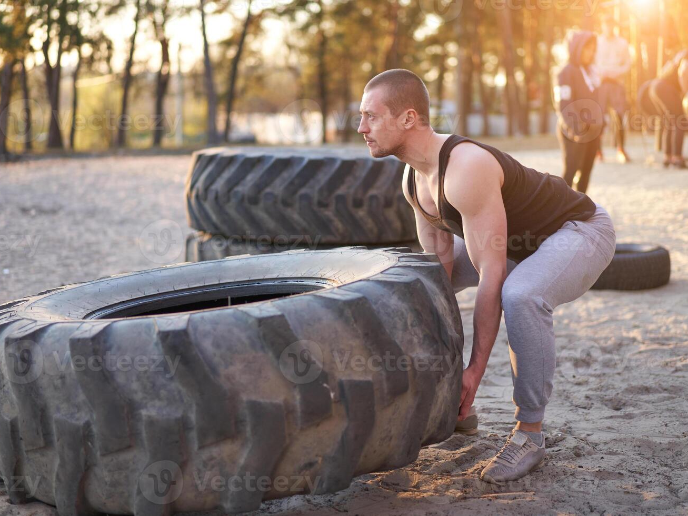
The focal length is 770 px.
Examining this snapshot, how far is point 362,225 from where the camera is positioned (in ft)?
16.4

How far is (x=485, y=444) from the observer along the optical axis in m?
2.86

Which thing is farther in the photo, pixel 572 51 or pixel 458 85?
pixel 458 85

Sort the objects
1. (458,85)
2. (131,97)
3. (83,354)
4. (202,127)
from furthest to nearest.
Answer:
(202,127)
(131,97)
(458,85)
(83,354)

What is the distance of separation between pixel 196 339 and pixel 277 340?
0.21m

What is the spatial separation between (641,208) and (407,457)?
7499mm

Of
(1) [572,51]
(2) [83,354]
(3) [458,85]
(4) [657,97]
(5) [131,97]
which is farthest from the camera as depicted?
(5) [131,97]

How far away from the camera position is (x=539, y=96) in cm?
4526

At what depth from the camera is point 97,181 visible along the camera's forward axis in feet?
42.7

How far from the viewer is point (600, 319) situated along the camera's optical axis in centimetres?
467

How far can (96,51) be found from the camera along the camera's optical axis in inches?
1040

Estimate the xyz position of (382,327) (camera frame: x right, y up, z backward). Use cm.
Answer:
(11, -20, -219)

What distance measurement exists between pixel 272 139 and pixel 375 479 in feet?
134

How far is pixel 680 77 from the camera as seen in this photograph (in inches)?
485

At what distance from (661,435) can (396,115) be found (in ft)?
5.09

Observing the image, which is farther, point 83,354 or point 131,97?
point 131,97

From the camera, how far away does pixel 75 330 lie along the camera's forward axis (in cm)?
212

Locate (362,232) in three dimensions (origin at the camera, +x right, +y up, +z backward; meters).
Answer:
(0.12, 0.17, -5.03)

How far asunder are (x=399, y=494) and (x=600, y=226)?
1275 millimetres

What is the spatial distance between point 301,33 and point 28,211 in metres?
21.2

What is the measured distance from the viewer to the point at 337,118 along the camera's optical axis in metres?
30.1

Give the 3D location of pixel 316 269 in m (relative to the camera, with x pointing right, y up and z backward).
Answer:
(-0.10, -0.04, -2.89)

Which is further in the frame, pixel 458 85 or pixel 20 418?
pixel 458 85
